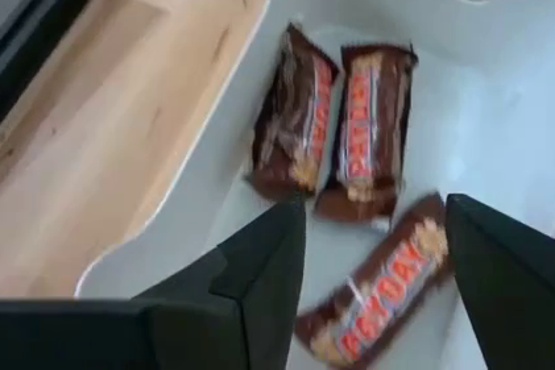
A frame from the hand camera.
1. Looking at this image, would you say the white bin near [502, 45] sits to the right of the gripper? Answer yes or no.
Yes.
2. Taking the white bin near [502, 45] as the fixed target, in which direction, right or left, must the dark brown-red candy bar near [348, 329] travel within the frame?
right
3. In the wrist camera image, does the white bin near [502, 45] need to be moved right or left to be at the brown chocolate bar near [356, 199]?
left
4. Can you tell me whether the gripper should move up or down in the image to get away from the white bin near [502, 45]?
down
5. The brown chocolate bar near [356, 199] won't move. To reach it, does the white bin near [502, 45] go up or down in the image?
down
